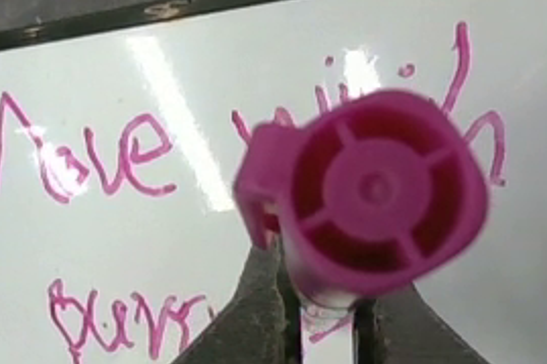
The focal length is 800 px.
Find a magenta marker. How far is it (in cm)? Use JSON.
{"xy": [373, 194], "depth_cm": 6.5}
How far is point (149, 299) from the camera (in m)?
0.229
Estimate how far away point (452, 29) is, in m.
0.175
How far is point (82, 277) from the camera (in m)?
0.237
